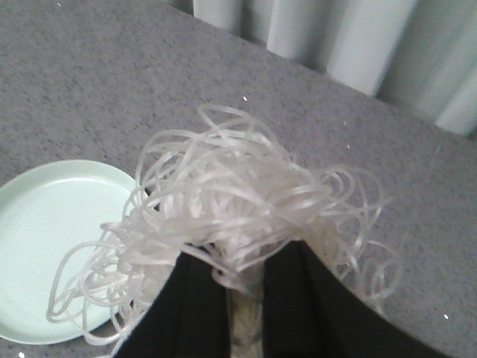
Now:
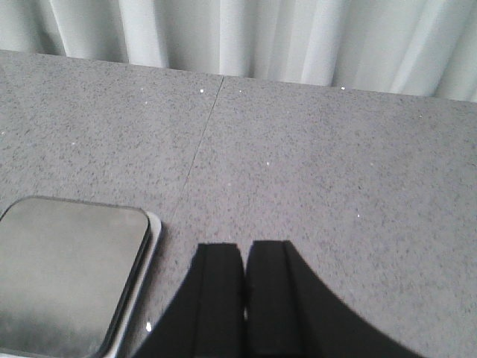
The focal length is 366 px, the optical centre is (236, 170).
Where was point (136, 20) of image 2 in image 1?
[370, 46]
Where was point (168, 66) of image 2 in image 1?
[378, 99]
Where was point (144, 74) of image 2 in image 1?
[349, 104]
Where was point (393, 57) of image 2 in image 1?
out of view
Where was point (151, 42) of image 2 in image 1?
[374, 72]
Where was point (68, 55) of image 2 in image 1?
[270, 52]
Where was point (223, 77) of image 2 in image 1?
[442, 135]
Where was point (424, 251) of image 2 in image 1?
out of view
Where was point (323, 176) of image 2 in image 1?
out of view
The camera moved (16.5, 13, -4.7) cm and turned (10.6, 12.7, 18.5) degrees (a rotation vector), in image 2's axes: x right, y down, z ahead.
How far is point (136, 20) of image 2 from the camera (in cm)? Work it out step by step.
In image 1: (370, 46)
Lens distortion: small
Without the rotation = (370, 46) rotated by (-10.6, -12.7, -18.5) degrees = (249, 100)
Disparity in x = 249 − 136 = 113 px
Pixels from centre = 249 − 236 = 13 px
Depth = (focal length × move right − pixels from centre × move ahead) ÷ disparity = (366 × 16.5 − 13 × (-4.7)) ÷ 113 = (6039 − (-61.1)) ÷ 113 = 6100.1 ÷ 113 = 54.0 cm
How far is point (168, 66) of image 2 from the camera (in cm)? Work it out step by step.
In image 1: (378, 99)
Lens distortion: small
Without the rotation = (378, 99) rotated by (-10.6, -12.7, -18.5) degrees = (273, 143)
Disparity in x = 273 − 168 = 105 px
Pixels from centre = 273 − 236 = 37 px
Depth = (focal length × move right − pixels from centre × move ahead) ÷ disparity = (366 × 16.5 − 37 × (-4.7)) ÷ 105 = (6039 − (-173.9)) ÷ 105 = 6212.9 ÷ 105 = 59.2 cm
